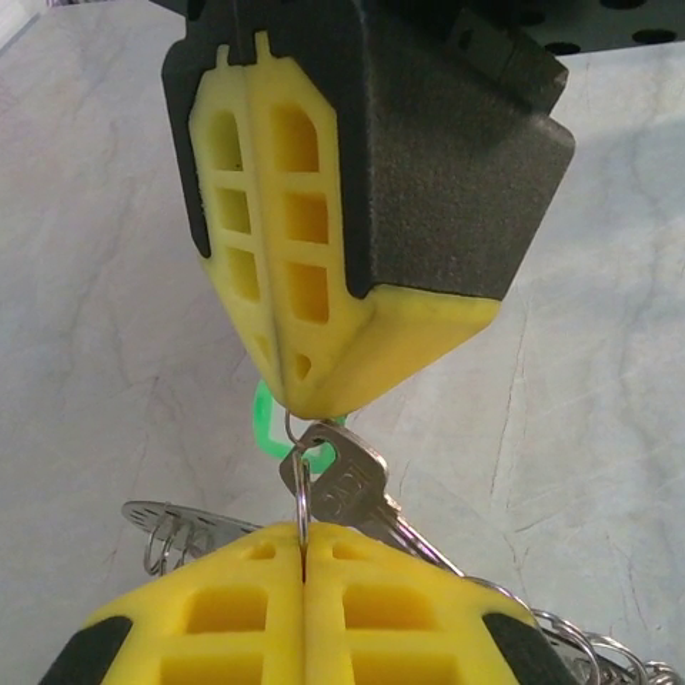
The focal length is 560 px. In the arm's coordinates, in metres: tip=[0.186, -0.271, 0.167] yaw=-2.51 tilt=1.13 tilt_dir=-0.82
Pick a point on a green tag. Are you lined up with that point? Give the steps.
Green tag: pixel (271, 438)
Going straight down, the gripper lands at: (399, 679)
Gap right in the picture ≈ -0.016 m
Gap up in the picture ≈ 0.040 m
Picture right, in the arm's axes = (cos(yaw), sin(yaw)) = (cos(-2.51), sin(-2.51)) = (-0.807, -0.590)
Picture up, in the arm's axes = (-sin(yaw), cos(yaw)) = (0.590, -0.807)
Move = gap right * picture right + gap up * picture up = -0.016 * (-0.807, -0.590) + 0.040 * (0.590, -0.807) = (0.037, -0.023) m
Goal = tip + move = (0.186, -0.271) + (0.037, -0.023) = (0.223, -0.294) m
Length of the move = sqrt(0.037^2 + (-0.023)^2) = 0.044 m
Lined up (within 0.02 m)? 0.044 >= 0.02, so no
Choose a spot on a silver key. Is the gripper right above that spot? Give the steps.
Silver key: pixel (351, 498)
Going straight down, the gripper lands at: (399, 679)
Gap right in the picture ≈ 0.005 m (measured parallel to the ground, though from here the point appears left of the landing spot)
Gap up in the picture ≈ 0.017 m
Picture right, in the arm's axes = (cos(yaw), sin(yaw)) = (cos(-2.51), sin(-2.51)) = (-0.807, -0.590)
Picture up, in the arm's axes = (-sin(yaw), cos(yaw)) = (0.590, -0.807)
Move = gap right * picture right + gap up * picture up = 0.005 * (-0.807, -0.590) + 0.017 * (0.590, -0.807) = (0.006, -0.017) m
Goal = tip + move = (0.186, -0.271) + (0.006, -0.017) = (0.192, -0.288) m
Length of the move = sqrt(0.006^2 + (-0.017)^2) = 0.018 m
Lined up (within 0.02 m)? 0.018 < 0.02, so yes
